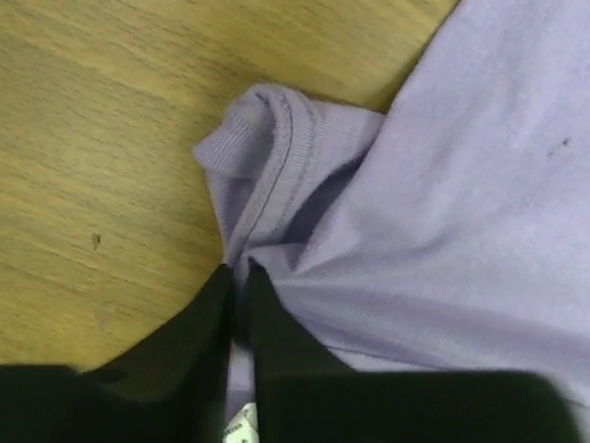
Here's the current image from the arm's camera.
Left or right of the claw is the lavender cloth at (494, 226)?
a: right
b: left

a: right

Along the viewing direction, how far away is the lavender cloth?
a: 30.6 cm
b: 15.5 cm

b: 15.5 cm

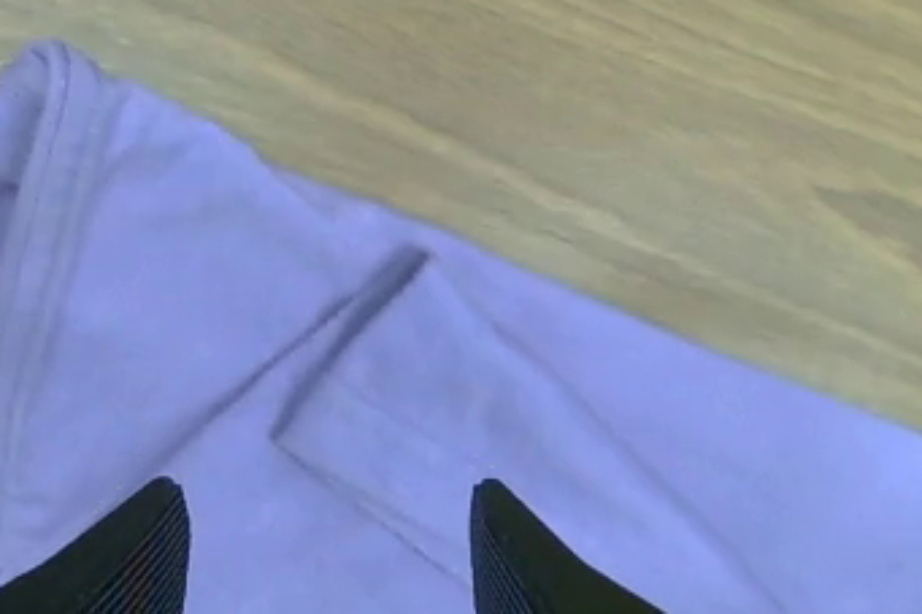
Left or right of the claw is the lavender cloth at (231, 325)?
a: left
b: right

a: left

Along the viewing direction, how far away is the lavender cloth?
a: 182.7 cm
b: 92.0 cm
c: 23.3 cm
d: 46.3 cm

c: 23.3 cm

